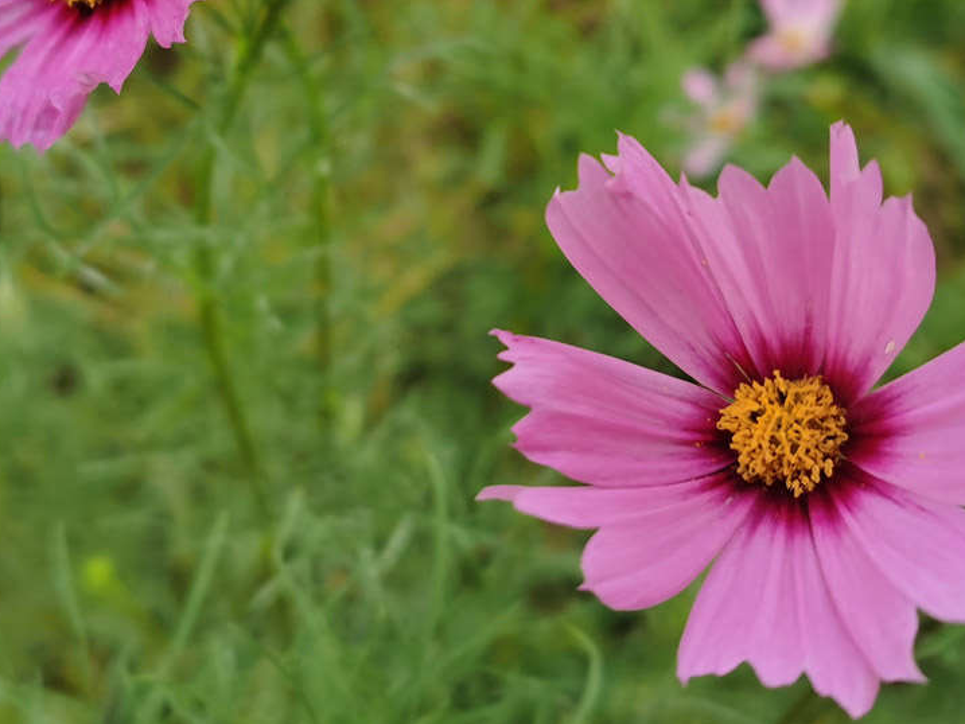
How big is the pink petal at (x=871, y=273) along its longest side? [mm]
30
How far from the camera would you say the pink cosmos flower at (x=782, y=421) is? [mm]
249
